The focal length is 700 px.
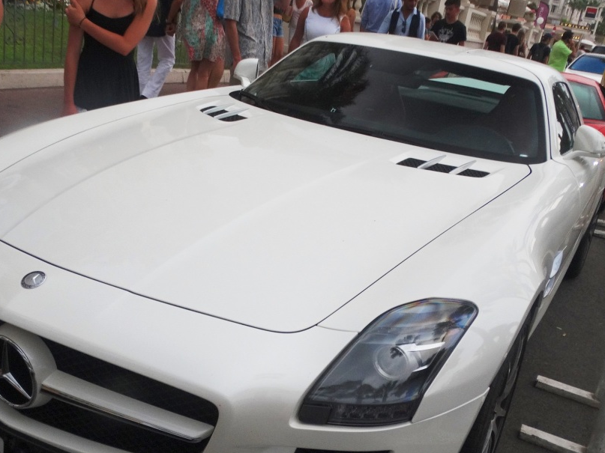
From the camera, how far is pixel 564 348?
393cm

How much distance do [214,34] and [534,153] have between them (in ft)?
12.1

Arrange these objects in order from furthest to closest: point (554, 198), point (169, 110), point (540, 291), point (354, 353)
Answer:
1. point (169, 110)
2. point (554, 198)
3. point (540, 291)
4. point (354, 353)

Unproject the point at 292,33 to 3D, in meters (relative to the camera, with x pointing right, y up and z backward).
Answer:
(-0.15, 2.89, -10.52)

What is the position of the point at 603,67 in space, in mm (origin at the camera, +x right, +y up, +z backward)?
(6088, 3216, -14546)

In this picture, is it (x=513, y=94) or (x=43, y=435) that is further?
(x=513, y=94)

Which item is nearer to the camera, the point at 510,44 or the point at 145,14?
the point at 145,14

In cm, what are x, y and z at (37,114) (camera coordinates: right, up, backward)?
(-248, 104, -644)

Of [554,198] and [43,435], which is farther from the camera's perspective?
[554,198]

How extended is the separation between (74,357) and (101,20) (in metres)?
2.65

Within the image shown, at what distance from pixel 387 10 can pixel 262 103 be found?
5785 mm

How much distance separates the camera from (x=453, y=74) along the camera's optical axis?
11.8ft

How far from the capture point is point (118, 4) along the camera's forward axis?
3.88m

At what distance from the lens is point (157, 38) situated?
703 centimetres

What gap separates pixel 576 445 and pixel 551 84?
186 centimetres

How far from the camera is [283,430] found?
5.40 ft

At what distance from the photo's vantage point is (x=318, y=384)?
5.51 feet

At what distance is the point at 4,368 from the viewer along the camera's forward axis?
178cm

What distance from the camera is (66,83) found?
4052 mm

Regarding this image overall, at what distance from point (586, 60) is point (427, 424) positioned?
14638 mm

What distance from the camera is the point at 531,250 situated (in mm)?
2375

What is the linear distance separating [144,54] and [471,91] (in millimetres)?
4382

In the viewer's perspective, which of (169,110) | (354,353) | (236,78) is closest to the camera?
(354,353)
